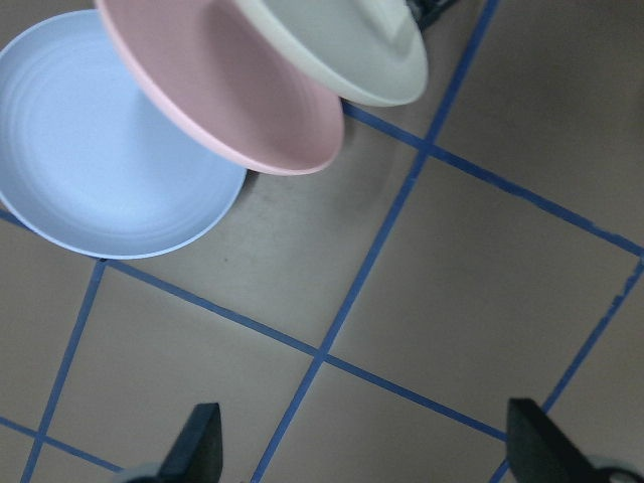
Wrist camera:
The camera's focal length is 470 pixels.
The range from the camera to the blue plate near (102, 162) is 40.6 cm.
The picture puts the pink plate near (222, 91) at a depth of 31.6 cm.
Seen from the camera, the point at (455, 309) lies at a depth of 47.7 cm.
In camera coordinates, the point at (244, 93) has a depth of 33.3 cm.
